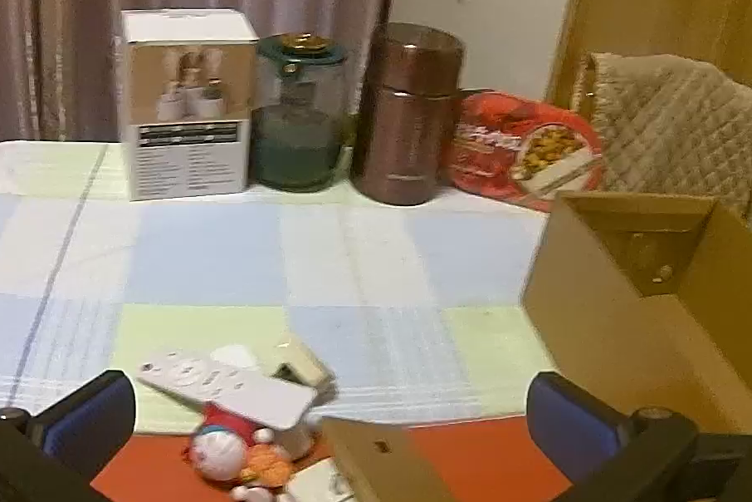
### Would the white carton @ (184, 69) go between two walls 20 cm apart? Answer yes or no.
Yes

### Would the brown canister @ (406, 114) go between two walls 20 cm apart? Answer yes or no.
Yes

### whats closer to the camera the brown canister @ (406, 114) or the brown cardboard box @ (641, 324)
The brown cardboard box

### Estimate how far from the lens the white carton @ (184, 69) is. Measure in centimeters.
59.8 cm

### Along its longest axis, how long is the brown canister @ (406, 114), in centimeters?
20.9 cm

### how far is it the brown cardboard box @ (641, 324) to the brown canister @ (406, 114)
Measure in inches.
14.4 in

